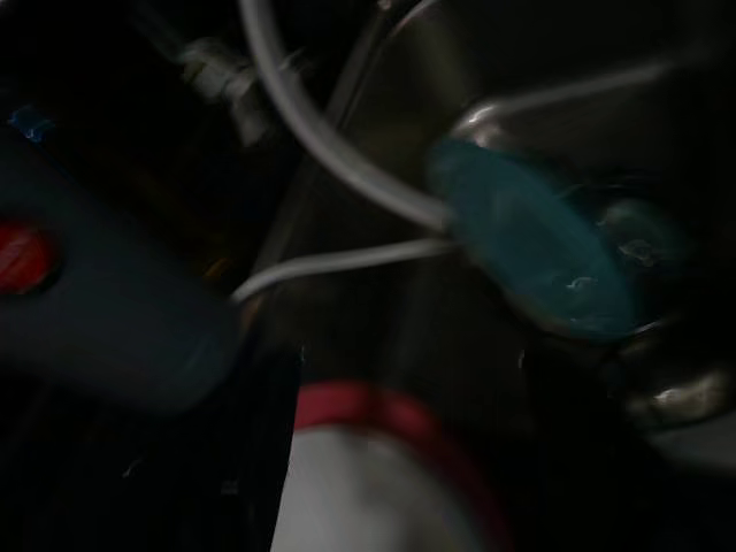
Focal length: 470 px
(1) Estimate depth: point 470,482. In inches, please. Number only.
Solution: 8.2
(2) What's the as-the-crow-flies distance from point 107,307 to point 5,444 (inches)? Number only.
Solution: 6.9
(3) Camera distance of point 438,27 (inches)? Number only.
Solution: 23.3
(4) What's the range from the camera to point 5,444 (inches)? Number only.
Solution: 14.4
